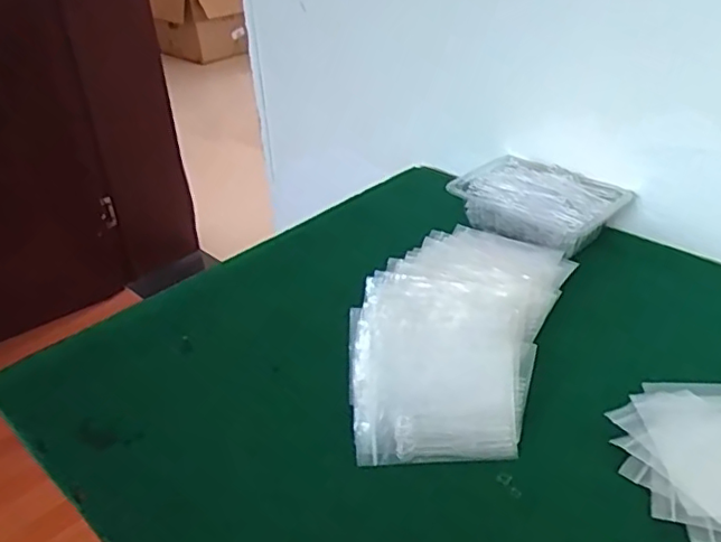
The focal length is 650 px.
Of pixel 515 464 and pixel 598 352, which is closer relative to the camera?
pixel 515 464

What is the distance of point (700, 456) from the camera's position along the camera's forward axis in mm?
471

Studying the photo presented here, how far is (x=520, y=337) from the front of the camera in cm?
52.5

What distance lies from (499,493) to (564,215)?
0.330m

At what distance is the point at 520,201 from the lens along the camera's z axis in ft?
2.370

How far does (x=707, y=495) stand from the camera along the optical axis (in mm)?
442

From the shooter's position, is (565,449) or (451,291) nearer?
(565,449)

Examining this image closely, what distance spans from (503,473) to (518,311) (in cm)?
13.0

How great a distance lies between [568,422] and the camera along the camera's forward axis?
515 millimetres

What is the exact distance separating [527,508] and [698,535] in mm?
109

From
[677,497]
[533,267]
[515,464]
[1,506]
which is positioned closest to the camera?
[677,497]

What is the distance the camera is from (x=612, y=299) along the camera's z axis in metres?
0.658

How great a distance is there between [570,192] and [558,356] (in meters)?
0.227

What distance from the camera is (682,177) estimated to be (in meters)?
0.722

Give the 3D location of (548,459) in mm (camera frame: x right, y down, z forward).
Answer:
(140, 141, 490)

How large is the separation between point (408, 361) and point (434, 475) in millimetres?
87

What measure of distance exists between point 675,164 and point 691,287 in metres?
0.146

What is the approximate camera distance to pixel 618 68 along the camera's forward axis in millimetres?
788

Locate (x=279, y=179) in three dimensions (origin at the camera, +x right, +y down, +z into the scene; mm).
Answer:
(-140, -158, 1131)

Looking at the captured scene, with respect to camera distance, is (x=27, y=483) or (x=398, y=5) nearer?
(x=398, y=5)

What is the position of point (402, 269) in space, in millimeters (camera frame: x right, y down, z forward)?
(39, -2, 611)

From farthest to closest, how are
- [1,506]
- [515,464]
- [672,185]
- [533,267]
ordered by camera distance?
[1,506] > [672,185] > [533,267] > [515,464]

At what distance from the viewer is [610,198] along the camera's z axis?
71.8cm
